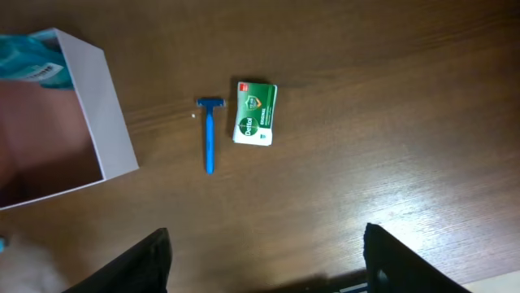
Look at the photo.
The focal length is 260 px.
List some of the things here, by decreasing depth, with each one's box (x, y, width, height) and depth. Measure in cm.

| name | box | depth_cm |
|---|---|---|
| white open box | [0, 28, 138, 182] | 41.6 |
| blue razor | [197, 98, 28, 77] | 39.6 |
| green soap box | [233, 81, 44, 65] | 37.6 |

